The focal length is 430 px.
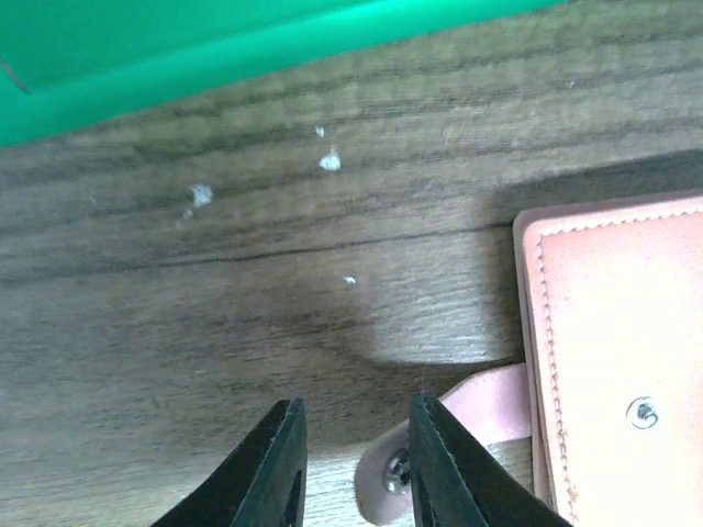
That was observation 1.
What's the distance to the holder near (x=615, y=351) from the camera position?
approx. 4.2 in
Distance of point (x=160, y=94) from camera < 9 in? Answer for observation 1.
yes
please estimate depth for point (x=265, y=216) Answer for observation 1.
approx. 4.3 in
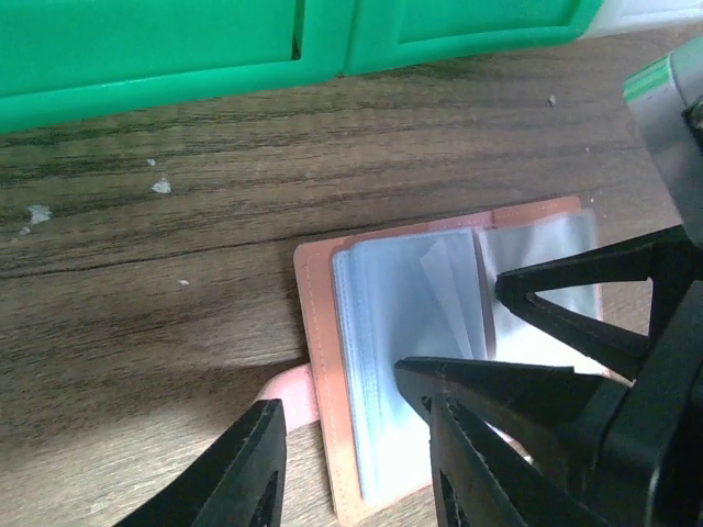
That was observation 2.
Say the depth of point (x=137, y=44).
approx. 3.8 in
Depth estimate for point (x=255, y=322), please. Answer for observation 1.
approx. 4.3 in
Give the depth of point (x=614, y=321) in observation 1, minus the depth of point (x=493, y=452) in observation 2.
1.5 in
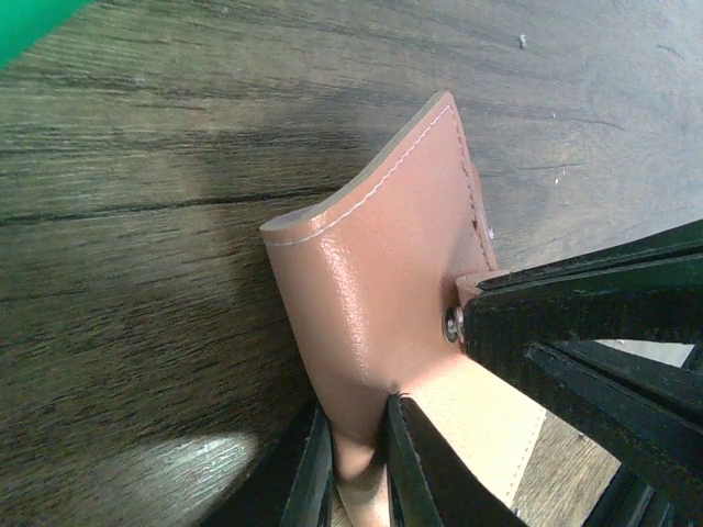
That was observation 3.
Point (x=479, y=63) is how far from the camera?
approx. 5.5 in
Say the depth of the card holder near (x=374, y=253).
approx. 3.3 in
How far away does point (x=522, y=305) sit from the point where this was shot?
approx. 3.4 in
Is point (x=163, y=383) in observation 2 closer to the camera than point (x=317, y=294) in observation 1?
no
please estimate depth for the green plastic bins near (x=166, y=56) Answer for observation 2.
approx. 4.0 in
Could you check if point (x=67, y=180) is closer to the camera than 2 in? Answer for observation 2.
no
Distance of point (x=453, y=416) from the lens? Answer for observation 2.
approx. 3.2 in
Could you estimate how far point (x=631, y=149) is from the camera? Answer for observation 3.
approx. 10.0 in
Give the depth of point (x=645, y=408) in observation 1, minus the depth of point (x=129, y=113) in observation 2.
-0.8 in
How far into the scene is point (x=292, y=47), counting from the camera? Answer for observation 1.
approx. 4.1 in
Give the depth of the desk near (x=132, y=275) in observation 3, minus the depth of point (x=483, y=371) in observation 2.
-1.8 in
